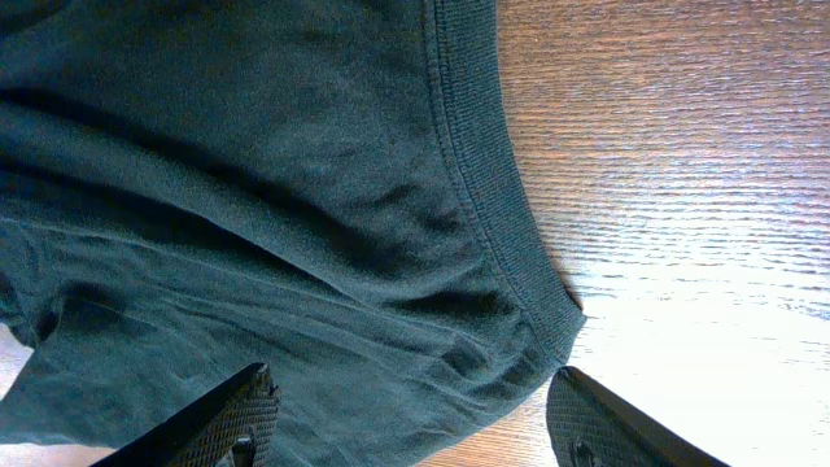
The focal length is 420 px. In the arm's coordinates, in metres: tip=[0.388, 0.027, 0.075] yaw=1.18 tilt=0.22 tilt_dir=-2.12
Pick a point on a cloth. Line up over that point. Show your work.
Cloth: pixel (266, 213)
Spot straight below the gripper: (456, 245)
Gap right in the picture ≈ -0.080 m
Gap up in the picture ≈ 0.007 m
Picture right, in the arm's axes = (cos(yaw), sin(yaw)) = (cos(1.18), sin(1.18)) = (0.381, 0.925)
Picture up, in the arm's axes = (-sin(yaw), cos(yaw)) = (-0.925, 0.381)
Move = gap right × picture right + gap up × picture up = -0.080 × (0.381, 0.925) + 0.007 × (-0.925, 0.381) = (-0.037, -0.071) m
Goal = tip + move = (0.388, 0.027) + (-0.037, -0.071) = (0.351, -0.044) m
Distance to move = √((-0.037)² + (-0.071)²) = 0.080 m
Already lined up (within 0.02 m)? 0.080 ≥ 0.02, so no
